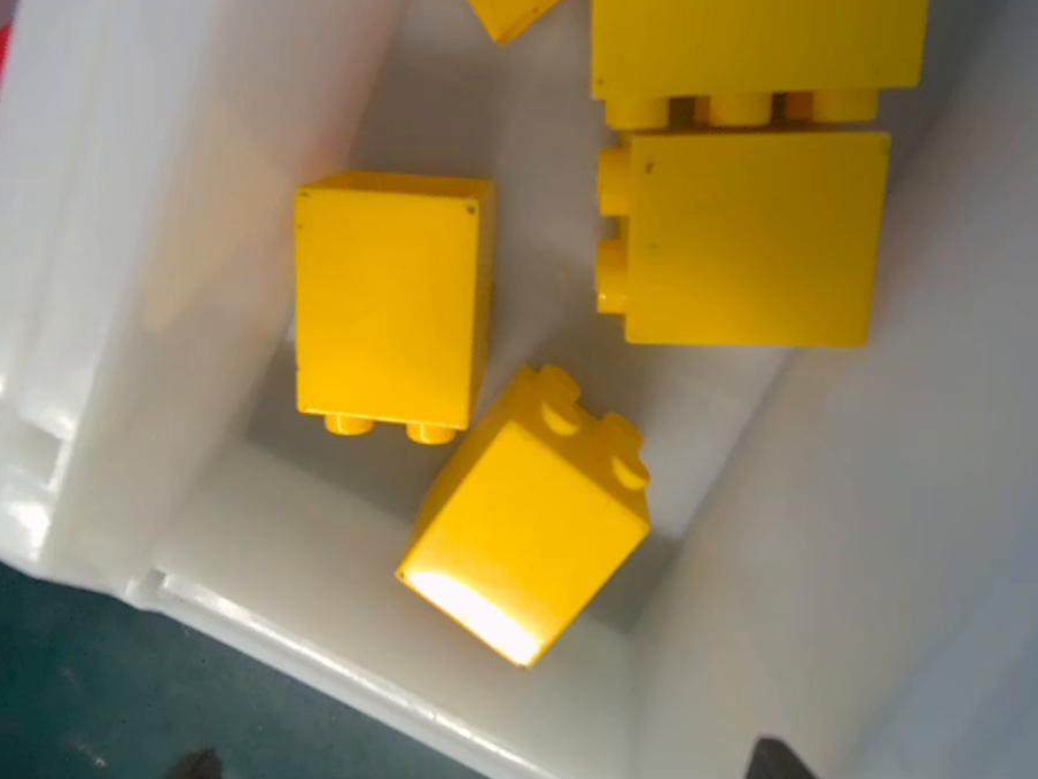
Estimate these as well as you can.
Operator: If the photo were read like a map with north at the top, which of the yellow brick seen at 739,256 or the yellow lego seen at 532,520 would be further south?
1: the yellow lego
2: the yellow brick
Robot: 1
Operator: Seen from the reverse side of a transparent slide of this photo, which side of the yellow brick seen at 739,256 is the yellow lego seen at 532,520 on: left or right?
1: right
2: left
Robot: 1
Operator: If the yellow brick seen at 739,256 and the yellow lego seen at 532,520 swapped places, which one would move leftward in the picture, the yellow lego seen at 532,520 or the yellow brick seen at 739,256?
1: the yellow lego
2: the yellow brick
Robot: 2
